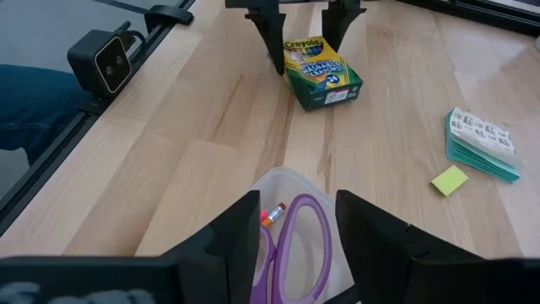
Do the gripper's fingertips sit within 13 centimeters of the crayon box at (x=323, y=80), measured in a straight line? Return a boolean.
false

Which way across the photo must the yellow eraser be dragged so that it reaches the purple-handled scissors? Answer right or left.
left

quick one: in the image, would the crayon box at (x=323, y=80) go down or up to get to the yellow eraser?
down

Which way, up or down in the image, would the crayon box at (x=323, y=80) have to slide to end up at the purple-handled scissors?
down

